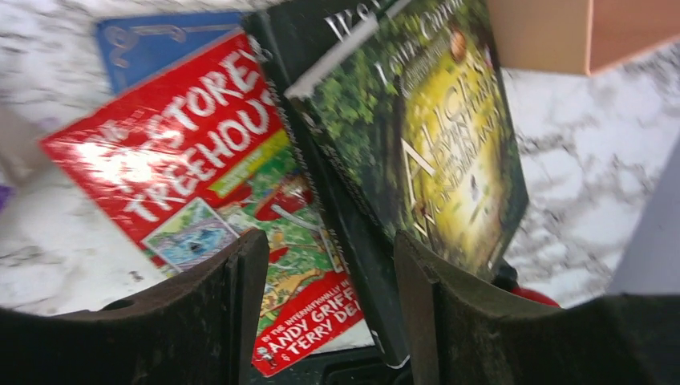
**Question:** In the actual world, pixel column 253, row 188 is how far from pixel column 544, row 142? Answer in a sentence.
**Answer:** The real-world distance between pixel column 253, row 188 and pixel column 544, row 142 is approximately 0.262 m.

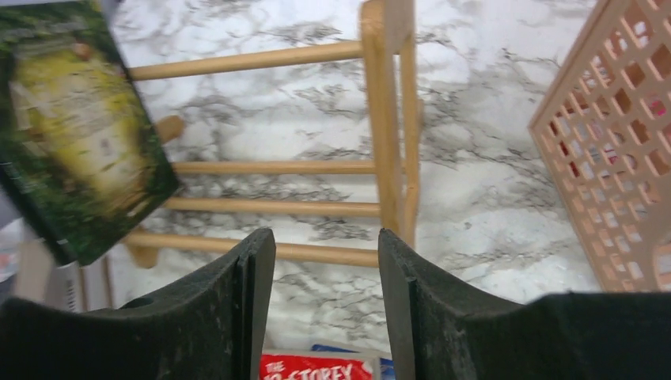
**Question:** In the actual world, pixel column 480, row 197 is how far from pixel column 461, row 309? Answer in a sentence.
**Answer:** The real-world distance between pixel column 480, row 197 and pixel column 461, row 309 is approximately 0.325 m.

